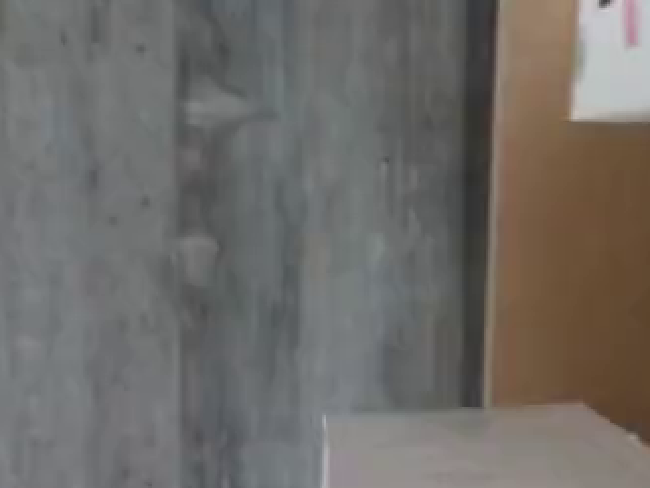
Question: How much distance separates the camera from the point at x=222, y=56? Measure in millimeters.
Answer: 387 millimeters

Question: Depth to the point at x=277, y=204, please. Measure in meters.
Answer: 0.392 meters

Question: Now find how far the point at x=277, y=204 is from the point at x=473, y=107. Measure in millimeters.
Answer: 71 millimeters

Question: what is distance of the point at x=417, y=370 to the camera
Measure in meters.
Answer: 0.398 meters

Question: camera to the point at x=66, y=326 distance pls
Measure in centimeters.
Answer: 39.1 centimeters

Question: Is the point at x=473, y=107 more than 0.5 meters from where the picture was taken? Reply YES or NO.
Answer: NO

